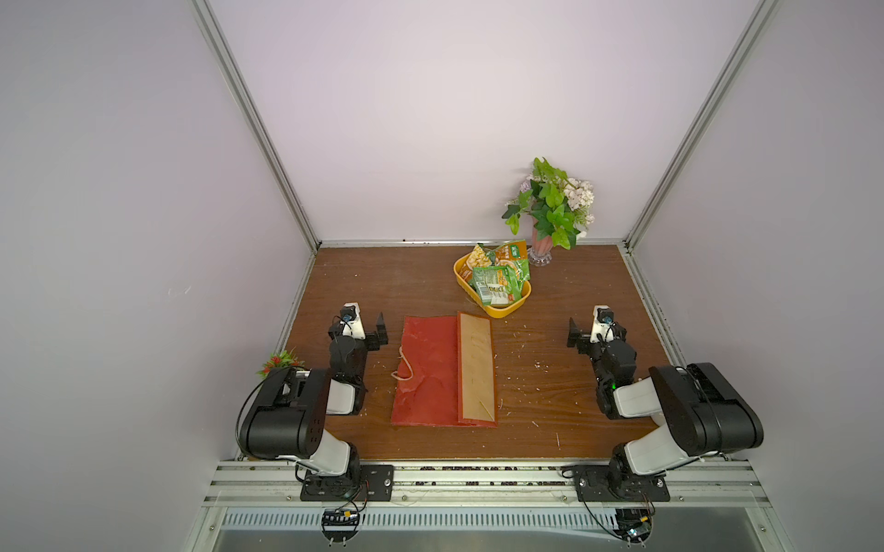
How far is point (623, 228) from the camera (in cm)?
122.5
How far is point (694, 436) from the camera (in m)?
0.45
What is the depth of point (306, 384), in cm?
50.4
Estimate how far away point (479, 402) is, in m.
0.84
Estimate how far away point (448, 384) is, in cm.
88.5
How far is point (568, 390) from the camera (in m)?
0.89
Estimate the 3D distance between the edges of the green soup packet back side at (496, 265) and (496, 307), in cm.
13.1
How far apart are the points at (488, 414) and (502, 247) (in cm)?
50.3
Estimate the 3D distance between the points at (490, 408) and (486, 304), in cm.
28.7
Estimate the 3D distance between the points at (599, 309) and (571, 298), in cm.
29.9
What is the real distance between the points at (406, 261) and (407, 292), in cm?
13.3
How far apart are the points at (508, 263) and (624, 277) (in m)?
0.43
